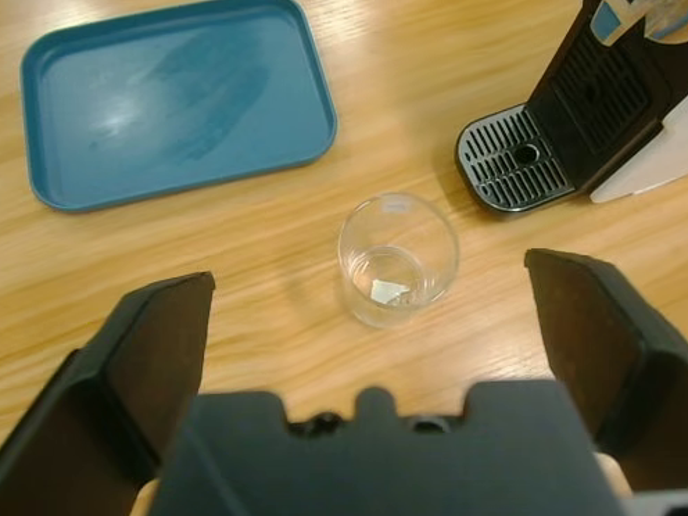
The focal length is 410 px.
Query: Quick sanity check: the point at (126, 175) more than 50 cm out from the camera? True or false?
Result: False
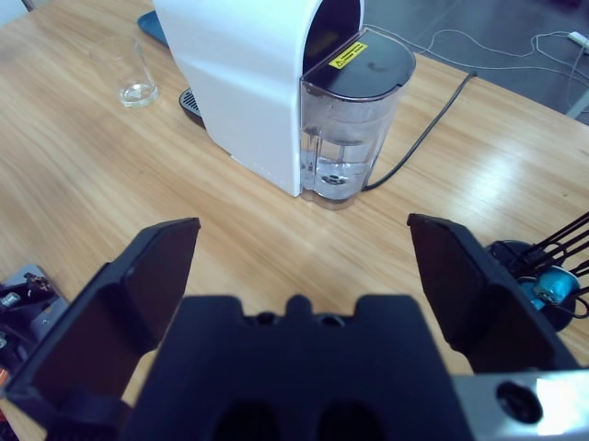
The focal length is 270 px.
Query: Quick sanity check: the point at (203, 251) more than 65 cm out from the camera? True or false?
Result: False
